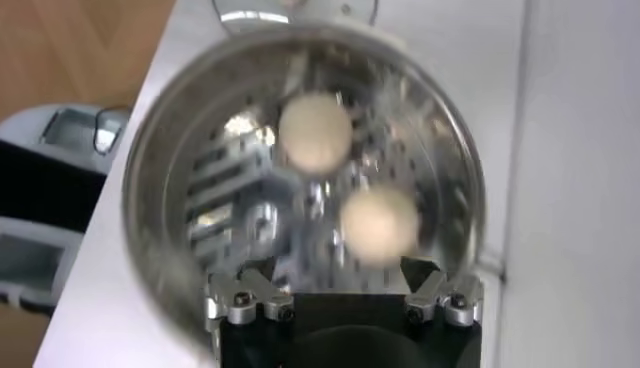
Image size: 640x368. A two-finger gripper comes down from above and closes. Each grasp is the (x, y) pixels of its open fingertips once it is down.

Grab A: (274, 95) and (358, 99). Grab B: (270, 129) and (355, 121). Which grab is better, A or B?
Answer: B

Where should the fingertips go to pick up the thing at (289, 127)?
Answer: [[271, 127], [356, 145]]

